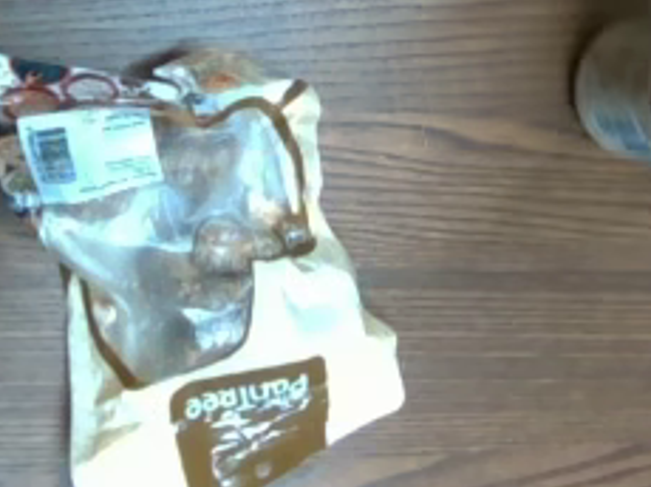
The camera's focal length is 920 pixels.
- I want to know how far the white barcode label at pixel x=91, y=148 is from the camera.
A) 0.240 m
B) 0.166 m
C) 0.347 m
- C
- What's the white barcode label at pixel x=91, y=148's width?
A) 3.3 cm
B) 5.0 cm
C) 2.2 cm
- A
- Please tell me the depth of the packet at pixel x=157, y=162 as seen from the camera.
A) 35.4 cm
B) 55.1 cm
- A
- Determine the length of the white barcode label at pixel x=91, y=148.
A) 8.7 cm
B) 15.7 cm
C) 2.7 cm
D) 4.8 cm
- D
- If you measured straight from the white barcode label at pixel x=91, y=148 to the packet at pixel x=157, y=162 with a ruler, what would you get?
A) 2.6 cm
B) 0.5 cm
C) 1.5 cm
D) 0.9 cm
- A
